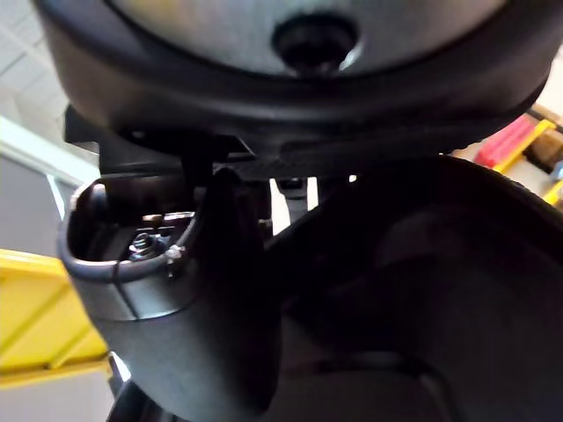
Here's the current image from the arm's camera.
How far back from the lens is point (x=311, y=356)? From the viewpoint of this photo, point (x=311, y=356) is 4.5 in away.
Point (x=125, y=38) — depth? The range from the camera to point (x=125, y=38) is 1.9 in.
Tell me how far into the scene point (x=531, y=351) sits, measured from the camera. The camera's distance to point (x=531, y=351) comes out to 3.6 in.
